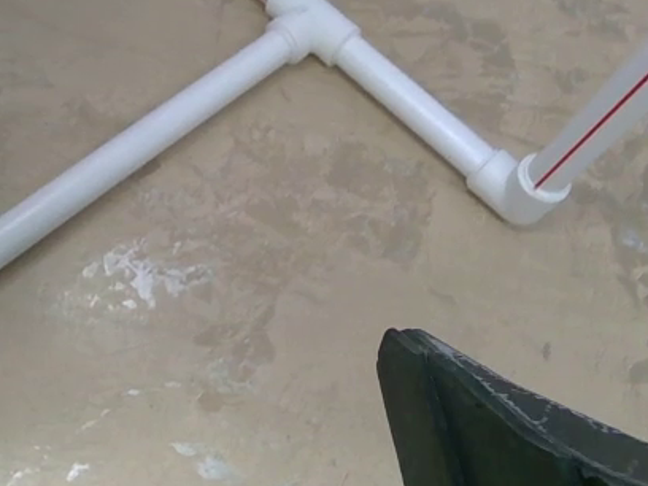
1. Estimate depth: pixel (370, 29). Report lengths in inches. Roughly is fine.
21 inches
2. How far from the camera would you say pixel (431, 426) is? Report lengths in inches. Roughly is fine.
5 inches
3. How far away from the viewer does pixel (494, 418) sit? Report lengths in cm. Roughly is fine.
10 centimetres
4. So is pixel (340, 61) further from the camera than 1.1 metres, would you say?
No
